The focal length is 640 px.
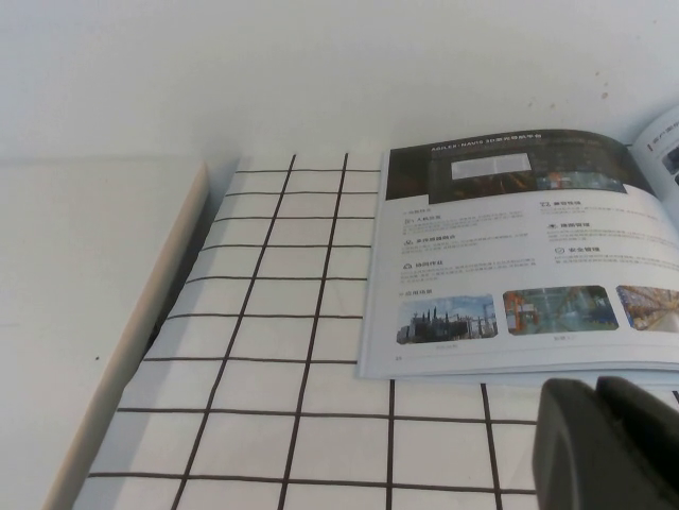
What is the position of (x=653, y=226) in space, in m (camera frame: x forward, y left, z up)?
(0.438, -0.215, 0.025)

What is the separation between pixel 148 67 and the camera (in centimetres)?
55.8

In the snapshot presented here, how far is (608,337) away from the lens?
0.346 m

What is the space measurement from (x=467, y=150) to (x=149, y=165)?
298mm

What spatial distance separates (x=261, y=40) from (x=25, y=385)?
0.323 meters

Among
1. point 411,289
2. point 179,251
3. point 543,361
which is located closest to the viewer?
point 543,361

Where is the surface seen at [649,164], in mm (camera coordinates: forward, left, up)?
(524, -255, 81)

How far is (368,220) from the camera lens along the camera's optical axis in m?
0.498

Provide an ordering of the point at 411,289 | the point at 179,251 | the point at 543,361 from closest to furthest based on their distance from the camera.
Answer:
the point at 543,361 → the point at 411,289 → the point at 179,251

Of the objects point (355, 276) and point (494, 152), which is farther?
point (494, 152)

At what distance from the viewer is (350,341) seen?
1.270 feet

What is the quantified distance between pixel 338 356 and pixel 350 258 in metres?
0.100

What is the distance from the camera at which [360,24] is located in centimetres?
52.2

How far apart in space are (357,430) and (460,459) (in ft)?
0.178

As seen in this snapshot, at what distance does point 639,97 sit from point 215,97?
36.4 cm

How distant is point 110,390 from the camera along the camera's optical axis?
0.382m

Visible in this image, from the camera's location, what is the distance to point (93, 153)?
2.030ft

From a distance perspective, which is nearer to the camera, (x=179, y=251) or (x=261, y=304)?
(x=261, y=304)

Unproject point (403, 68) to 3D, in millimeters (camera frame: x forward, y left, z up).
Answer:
(543, -58, 165)

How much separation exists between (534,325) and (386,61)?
0.918ft

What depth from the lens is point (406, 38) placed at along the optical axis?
20.74 inches

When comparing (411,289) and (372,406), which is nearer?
(372,406)

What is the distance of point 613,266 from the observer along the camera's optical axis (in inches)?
15.57
